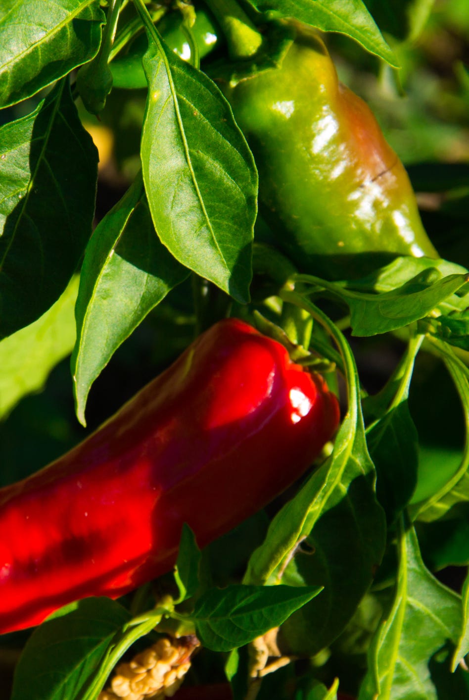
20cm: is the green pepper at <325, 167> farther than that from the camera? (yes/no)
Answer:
Yes
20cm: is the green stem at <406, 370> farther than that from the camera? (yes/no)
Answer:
Yes
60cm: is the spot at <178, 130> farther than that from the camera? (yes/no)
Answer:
No
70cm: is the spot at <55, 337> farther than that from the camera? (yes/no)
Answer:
No
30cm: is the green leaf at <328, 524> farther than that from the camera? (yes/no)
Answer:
Yes
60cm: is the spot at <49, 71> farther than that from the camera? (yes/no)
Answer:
No
